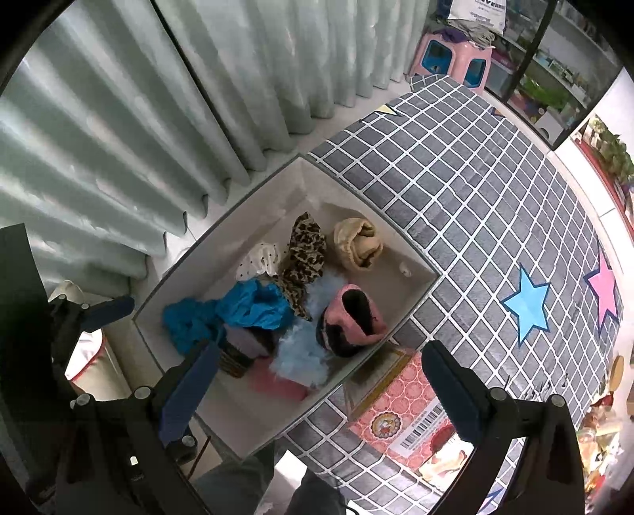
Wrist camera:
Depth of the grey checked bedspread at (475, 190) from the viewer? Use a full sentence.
The distance from the camera to the grey checked bedspread at (475, 190) is 32.7 cm.

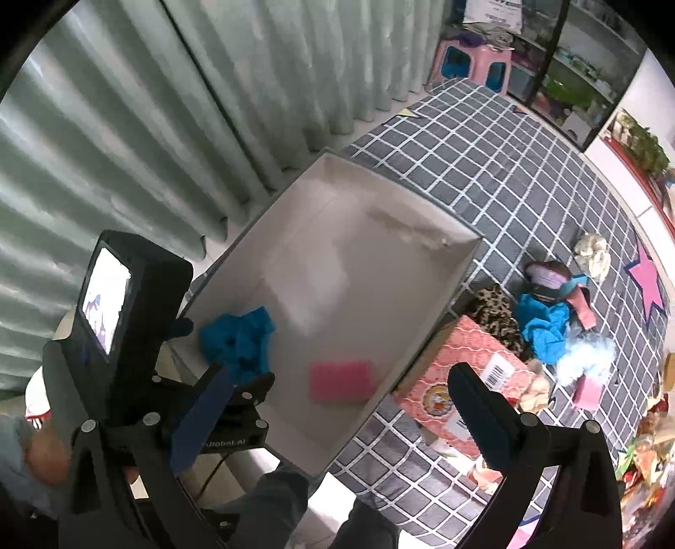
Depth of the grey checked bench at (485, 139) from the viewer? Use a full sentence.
The distance from the camera to the grey checked bench at (485, 139) is 36.6 cm.

